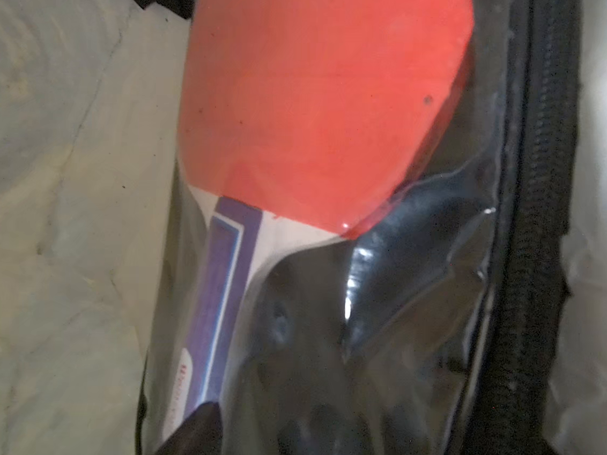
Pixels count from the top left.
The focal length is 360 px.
the red paddle located at (326, 71) distance from fingertips ... 9 cm.
